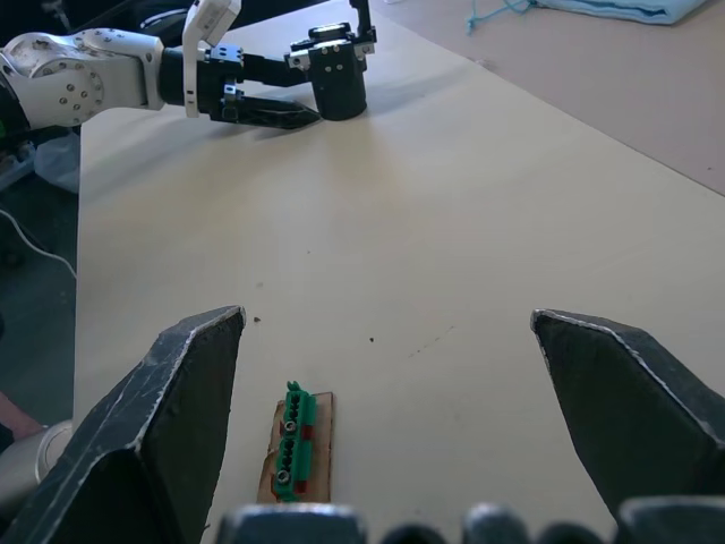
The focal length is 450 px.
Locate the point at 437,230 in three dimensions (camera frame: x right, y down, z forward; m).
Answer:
(0.046, -0.027, 0.280)

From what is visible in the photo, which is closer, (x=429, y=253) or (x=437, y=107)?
(x=429, y=253)

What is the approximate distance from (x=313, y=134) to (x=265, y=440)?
277 millimetres

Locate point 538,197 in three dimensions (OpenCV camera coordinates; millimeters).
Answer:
(113, -49, 288)

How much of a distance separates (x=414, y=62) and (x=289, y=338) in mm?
355

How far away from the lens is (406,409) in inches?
7.80

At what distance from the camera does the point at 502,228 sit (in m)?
0.27

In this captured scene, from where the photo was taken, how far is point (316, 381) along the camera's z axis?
21.6 cm

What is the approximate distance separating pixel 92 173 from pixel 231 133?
133 millimetres

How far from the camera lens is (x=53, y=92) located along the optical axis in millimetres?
349

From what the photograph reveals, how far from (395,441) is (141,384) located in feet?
0.47

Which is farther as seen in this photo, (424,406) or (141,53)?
(141,53)

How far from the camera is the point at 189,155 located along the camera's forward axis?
398 mm

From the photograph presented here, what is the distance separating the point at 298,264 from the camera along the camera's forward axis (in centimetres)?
27.8

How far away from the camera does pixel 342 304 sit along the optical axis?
24.9 centimetres

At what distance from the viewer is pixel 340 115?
40.2 centimetres

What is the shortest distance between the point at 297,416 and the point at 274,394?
0.071ft

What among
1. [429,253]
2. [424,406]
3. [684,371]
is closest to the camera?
[684,371]

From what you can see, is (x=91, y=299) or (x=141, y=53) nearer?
(x=91, y=299)

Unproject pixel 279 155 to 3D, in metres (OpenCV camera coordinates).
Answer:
(-0.073, -0.099, 0.377)

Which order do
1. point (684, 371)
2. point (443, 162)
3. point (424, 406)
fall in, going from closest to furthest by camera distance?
1. point (684, 371)
2. point (424, 406)
3. point (443, 162)

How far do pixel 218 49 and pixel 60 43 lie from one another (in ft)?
0.40

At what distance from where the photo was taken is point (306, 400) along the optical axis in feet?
0.66
